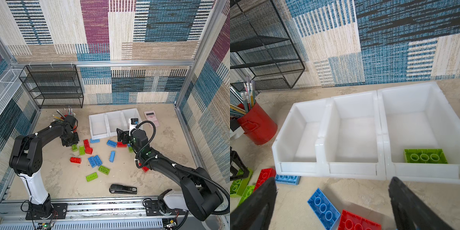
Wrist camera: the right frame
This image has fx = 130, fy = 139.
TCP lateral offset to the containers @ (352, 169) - 1.6 inches right.
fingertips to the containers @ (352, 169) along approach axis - 4.4 inches.
